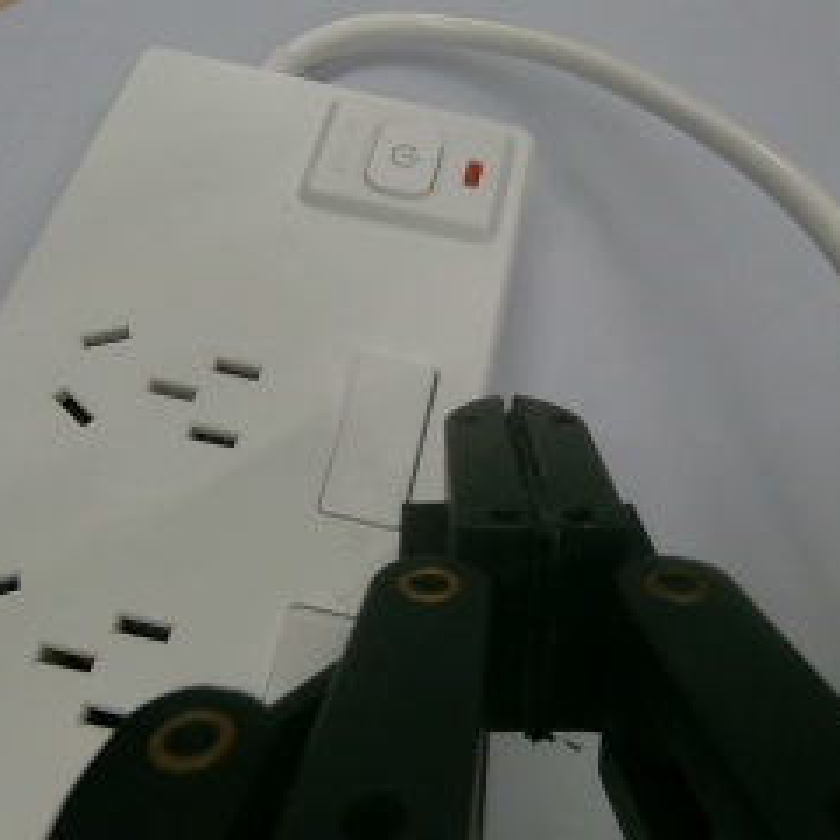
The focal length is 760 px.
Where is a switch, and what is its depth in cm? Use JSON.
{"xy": [404, 166], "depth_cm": 14.7}
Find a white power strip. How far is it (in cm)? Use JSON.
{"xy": [145, 456], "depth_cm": 12.0}
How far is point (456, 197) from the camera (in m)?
0.146
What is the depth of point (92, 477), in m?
0.118
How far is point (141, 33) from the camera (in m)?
0.193
